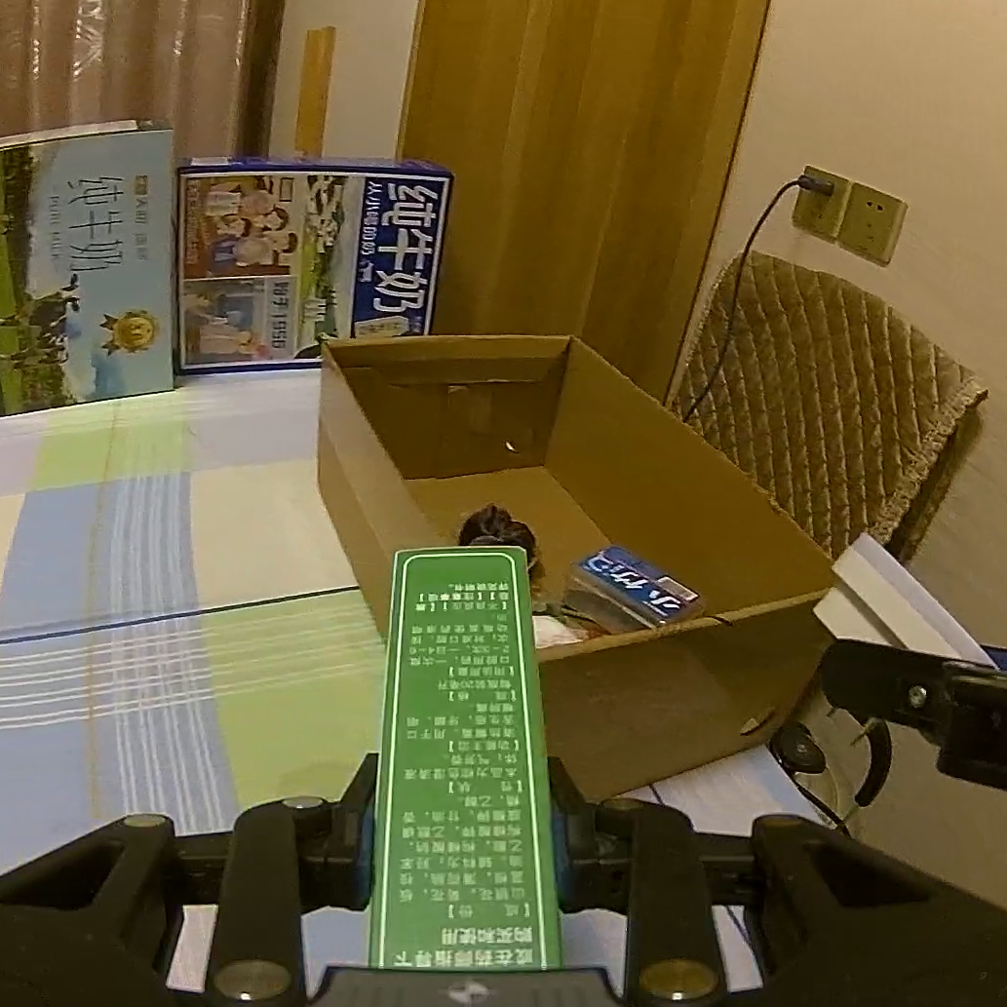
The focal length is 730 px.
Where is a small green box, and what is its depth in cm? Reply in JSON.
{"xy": [466, 863], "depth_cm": 11.1}
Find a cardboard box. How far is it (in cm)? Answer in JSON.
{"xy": [428, 427], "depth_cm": 57.6}
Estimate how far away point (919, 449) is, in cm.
66.5
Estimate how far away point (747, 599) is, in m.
0.438
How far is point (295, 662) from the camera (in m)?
0.437
